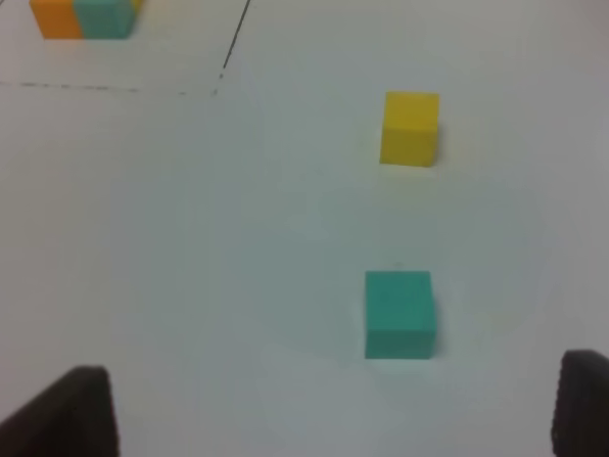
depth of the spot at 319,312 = 38 cm
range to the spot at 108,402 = 12 cm
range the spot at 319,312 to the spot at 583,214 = 20 cm
